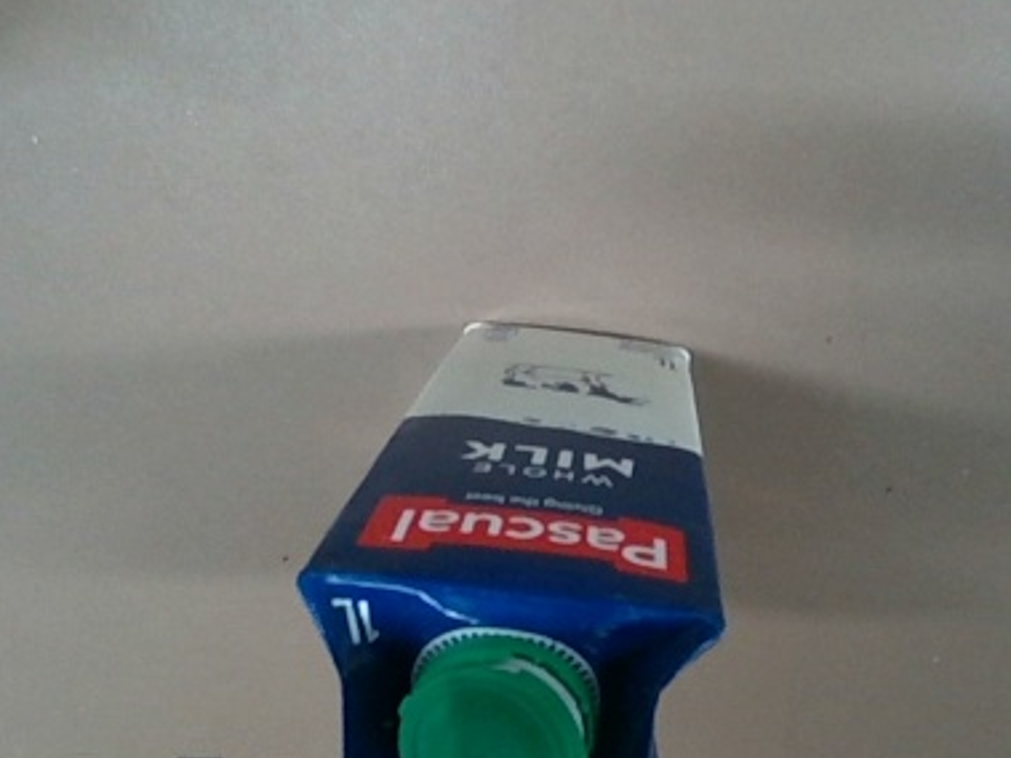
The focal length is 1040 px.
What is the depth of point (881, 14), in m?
0.309
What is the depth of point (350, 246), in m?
0.335
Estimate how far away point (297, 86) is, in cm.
32.0
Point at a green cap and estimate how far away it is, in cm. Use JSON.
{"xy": [497, 716], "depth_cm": 15.0}
